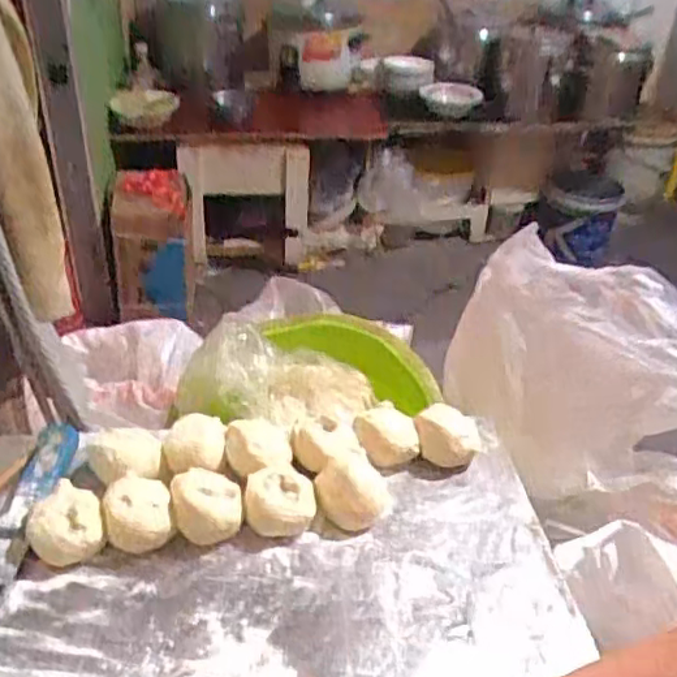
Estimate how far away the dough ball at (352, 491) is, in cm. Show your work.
Endpoints: (327, 461), (376, 523)
Real size ≈ 6.1 cm
Apparent size = √((376 - 327)² + (523 - 461)²) = 79 px
Focal length ≈ 720 px
Depth = focal length · real size / apparent size = 720 · 6.1 / 79 = 55.6 cm
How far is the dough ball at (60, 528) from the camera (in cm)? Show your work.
Endpoints: (65, 478), (65, 567)
Real size ≈ 6.4 cm
Apparent size = 567 - 478 = 89 px
Depth = focal length · real size / apparent size = 720 · 6.4 / 89 = 51.8 cm
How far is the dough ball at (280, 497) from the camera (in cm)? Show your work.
Endpoints: (243, 503), (316, 503)
Real size ≈ 5.6 cm
Apparent size = 316 - 243 = 73 px
Depth = focal length · real size / apparent size = 720 · 5.6 / 73 = 55.2 cm
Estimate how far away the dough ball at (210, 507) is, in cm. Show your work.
Endpoints: (203, 468), (203, 546)
Real size ≈ 5.9 cm
Apparent size = 546 - 468 = 78 px
Depth = focal length · real size / apparent size = 720 · 5.9 / 78 = 54.5 cm
